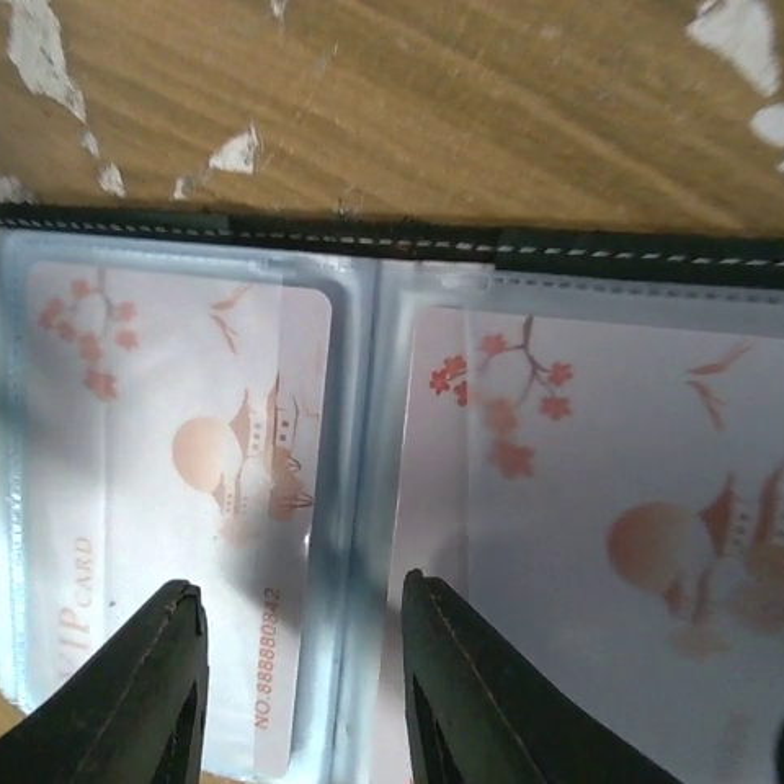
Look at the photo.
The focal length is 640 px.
* **end effector lateral offset to the card holder at pixel (283, 415):** 0.3 cm left
* **the card holder at pixel (283, 415) vertical offset from gripper line, tool frame:** 2.4 cm up
* **axial distance tip to the card holder at pixel (283, 415):** 1.8 cm
